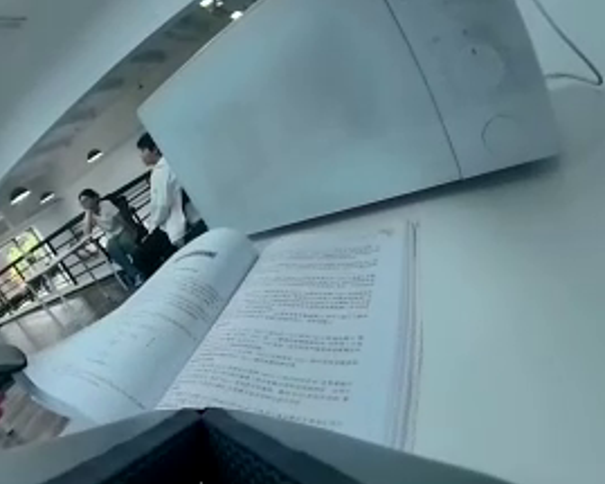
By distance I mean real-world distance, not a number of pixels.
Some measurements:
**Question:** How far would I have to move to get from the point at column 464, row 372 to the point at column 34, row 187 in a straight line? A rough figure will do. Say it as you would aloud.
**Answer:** Six thousand two hundred eighteen millimetres

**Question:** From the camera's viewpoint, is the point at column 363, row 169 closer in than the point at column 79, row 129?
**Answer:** Yep

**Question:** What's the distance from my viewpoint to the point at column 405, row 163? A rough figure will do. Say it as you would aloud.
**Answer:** Three hundred fifty-two millimetres

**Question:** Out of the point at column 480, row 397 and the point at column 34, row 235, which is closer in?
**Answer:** The point at column 480, row 397

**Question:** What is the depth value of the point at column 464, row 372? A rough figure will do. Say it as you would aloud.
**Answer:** One hundred eighty-four millimetres

